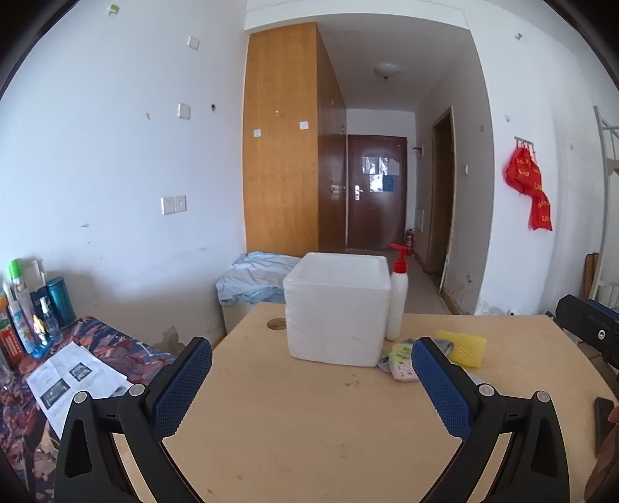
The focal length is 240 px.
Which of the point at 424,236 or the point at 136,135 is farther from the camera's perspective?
the point at 424,236

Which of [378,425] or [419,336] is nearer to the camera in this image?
[378,425]

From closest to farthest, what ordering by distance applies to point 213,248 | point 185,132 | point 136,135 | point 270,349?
1. point 270,349
2. point 136,135
3. point 185,132
4. point 213,248

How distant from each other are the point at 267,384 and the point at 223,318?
52.05 inches

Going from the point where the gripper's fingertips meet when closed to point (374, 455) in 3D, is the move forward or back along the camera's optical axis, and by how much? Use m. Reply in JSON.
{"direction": "forward", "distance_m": 0.096}

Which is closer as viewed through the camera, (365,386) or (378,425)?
(378,425)

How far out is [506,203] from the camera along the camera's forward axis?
46.69 inches

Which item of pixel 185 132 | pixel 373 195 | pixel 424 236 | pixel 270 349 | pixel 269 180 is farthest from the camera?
pixel 373 195

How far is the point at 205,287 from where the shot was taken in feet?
4.451

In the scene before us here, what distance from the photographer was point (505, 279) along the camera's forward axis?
52.93 inches

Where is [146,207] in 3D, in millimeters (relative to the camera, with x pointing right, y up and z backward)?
(-737, 276, -855)

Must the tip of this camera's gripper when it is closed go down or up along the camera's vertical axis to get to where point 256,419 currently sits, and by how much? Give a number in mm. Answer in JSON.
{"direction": "down", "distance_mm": 182}

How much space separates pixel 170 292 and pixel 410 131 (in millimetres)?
4085

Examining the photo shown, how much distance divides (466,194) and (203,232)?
2.073m

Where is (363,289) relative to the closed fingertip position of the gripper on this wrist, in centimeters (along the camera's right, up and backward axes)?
(7.9, 0.5, -22.0)

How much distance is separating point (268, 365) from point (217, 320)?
121.8 centimetres

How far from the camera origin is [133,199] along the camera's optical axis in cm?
77.3

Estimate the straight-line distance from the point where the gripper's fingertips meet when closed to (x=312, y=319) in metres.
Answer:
0.263

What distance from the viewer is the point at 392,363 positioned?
0.370 m

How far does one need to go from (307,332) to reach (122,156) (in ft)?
3.247

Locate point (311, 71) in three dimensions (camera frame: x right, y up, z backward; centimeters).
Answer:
(0.4, 144.5, -129.5)

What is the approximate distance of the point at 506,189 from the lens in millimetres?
1158

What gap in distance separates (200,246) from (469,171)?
2.116 metres

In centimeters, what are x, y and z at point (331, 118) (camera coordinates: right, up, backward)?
(19.8, 143.5, -194.6)

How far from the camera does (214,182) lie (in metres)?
1.341

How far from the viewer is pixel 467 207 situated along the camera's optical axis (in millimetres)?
1666

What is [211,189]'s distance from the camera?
131.4 centimetres
